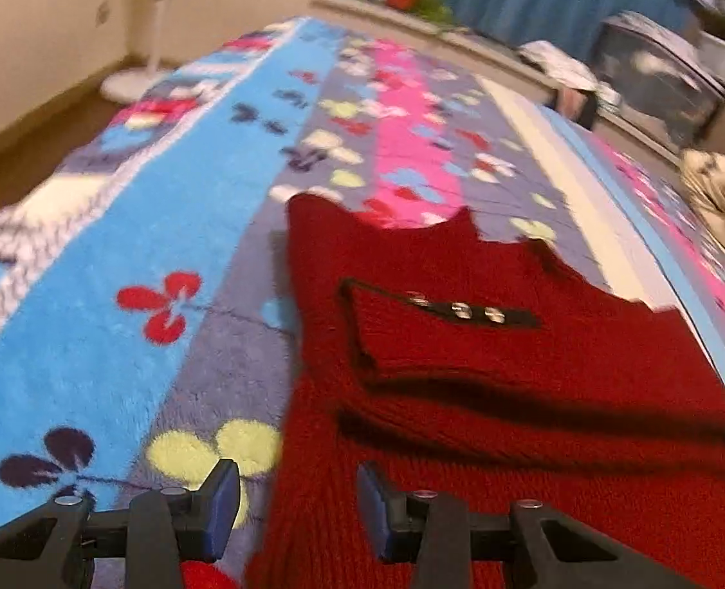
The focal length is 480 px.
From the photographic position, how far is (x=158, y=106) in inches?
19.50

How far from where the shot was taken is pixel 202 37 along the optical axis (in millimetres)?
1700

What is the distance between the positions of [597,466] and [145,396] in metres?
0.290

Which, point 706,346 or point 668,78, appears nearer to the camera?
point 706,346

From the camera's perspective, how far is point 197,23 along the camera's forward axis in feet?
5.408

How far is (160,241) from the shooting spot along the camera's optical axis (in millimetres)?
320

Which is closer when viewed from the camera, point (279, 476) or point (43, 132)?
point (279, 476)

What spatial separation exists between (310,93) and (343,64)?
276 millimetres

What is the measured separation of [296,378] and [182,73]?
21.71 inches

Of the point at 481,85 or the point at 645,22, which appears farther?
the point at 645,22

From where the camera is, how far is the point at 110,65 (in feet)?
5.369

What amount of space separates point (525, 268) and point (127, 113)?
1.518ft

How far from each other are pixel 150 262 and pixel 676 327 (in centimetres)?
49.4

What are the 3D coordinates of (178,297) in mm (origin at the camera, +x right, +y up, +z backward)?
(-116, 0, -287)

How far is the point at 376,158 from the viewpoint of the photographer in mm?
570

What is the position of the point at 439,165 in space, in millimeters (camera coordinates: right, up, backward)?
(105, 173, -623)

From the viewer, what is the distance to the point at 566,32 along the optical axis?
214.4cm

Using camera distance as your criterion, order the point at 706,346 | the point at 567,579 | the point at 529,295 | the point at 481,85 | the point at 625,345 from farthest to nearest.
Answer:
the point at 481,85 > the point at 706,346 > the point at 529,295 > the point at 625,345 > the point at 567,579

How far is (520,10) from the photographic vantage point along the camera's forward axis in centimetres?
210.7

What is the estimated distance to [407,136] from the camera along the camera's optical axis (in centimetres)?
67.0

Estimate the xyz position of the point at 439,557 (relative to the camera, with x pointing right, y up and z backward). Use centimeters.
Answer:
(1.4, -4.4, -7.2)

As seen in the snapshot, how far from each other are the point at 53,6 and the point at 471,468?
67.13 inches

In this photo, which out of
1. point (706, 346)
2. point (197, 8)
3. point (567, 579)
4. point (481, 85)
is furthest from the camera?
point (197, 8)
